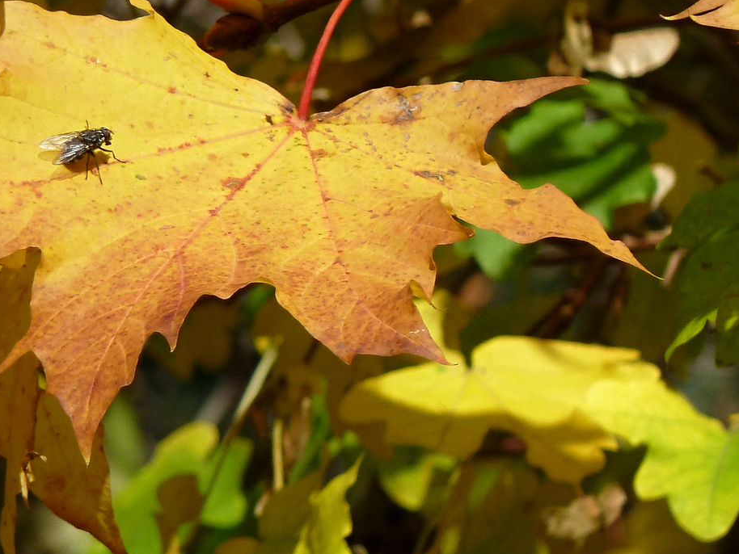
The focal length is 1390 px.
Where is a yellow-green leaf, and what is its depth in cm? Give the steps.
Location: (501, 401)
Endpoints: (339, 409), (660, 385)
Size in pixels = √((660 − 339)² + (409 − 385)²) = 322 px
True size ≈ 5.9 cm
Distance = focal length × true size ÷ size in pixels = 1390 × 5.9 ÷ 322 = 25.5 cm
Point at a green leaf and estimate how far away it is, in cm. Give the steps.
Location: (573, 158)
Endpoints: (483, 270), (629, 92)
Size in pixels = √((629 − 483)² + (270 − 92)²) = 230 px
True size ≈ 4.6 cm
Distance = focal length × true size ÷ size in pixels = 1390 × 4.6 ÷ 230 = 27.8 cm
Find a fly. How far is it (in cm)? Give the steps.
Location: (80, 145)
Endpoints: (37, 147), (113, 150)
Size in pixels = √((113 − 37)² + (150 − 147)²) = 76 px
True size ≈ 1.0 cm
Distance = focal length × true size ÷ size in pixels = 1390 × 1.0 ÷ 76 = 18.3 cm
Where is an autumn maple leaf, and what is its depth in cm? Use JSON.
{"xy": [187, 193], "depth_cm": 18.3}
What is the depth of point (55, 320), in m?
0.17
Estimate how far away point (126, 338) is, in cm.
16.9
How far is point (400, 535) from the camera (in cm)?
29.8
